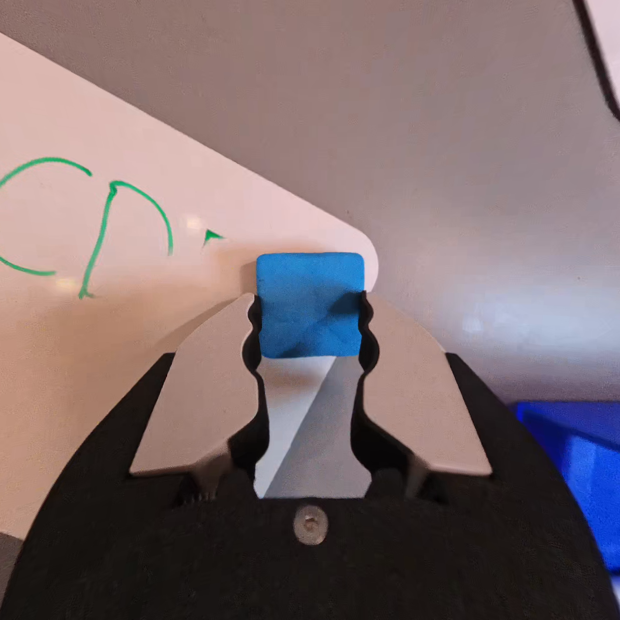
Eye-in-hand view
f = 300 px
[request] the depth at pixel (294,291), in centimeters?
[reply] Its depth is about 13.7 centimeters.
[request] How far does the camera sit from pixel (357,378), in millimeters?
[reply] The camera is 166 millimeters from pixel (357,378).
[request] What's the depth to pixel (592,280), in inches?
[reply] It's about 6.8 inches away.
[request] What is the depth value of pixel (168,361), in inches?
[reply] 3.5 inches, roughly.
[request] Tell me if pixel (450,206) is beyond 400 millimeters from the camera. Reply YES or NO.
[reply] NO.
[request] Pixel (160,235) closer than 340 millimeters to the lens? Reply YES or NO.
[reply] YES.
